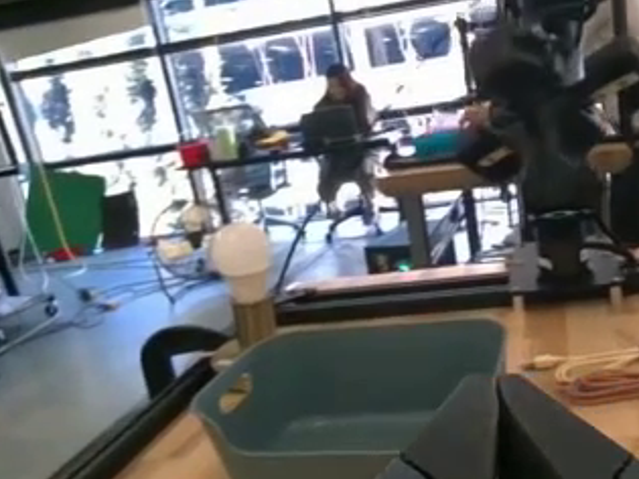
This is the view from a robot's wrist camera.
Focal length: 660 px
Q1. How far apart are point column 72, row 100 and point column 508, row 437 in real space, point to point? Report lengths in mm. No need to be exact. Answer in a sentence.
A1. The Euclidean distance from point column 72, row 100 to point column 508, row 437 measures 5470 mm.

Q2. Work out how far point column 72, row 100 is from the camera's viewpoint. Report lengths in mm. No need to be exact. Answer in a sentence.
A2. The range from the camera to point column 72, row 100 is 5168 mm.

Q3. From where this photo was taken, how far away is point column 498, row 368? Report lengths in mm. No need to be exact. Answer in a sentence.
A3. The camera sees point column 498, row 368 at a depth of 392 mm.

Q4. So how far away from us is point column 232, row 423 in this picture? Report lengths in mm. No need to be exact. Tell me briefly.
A4. The depth of point column 232, row 423 is 489 mm.

Q5. Who's closer to the camera, point column 331, row 467 or point column 323, row 53? Answer in a sentence.
A5. Weighing point column 331, row 467 against point column 323, row 53 for camera distance, the nearer is point column 331, row 467.

Q6. How far back from the lens is point column 447, row 254? Report lengths in mm. No need to be exact. Answer in a sentence.
A6. Judging by eye, point column 447, row 254 is 2770 mm from the camera.

Q7. Point column 508, row 437 is how far from the camera? Report lengths in mm. No need to be exact. Answer in a sentence.
A7. The distance from the camera to point column 508, row 437 is 84 mm.

Q8. Measure point column 447, row 254 to point column 323, row 53, straight line. Report lengths in mm. No need to be exact. Answer in a sentence.
A8. A string stretched from point column 447, row 254 to point column 323, row 53 would measure 2319 mm.

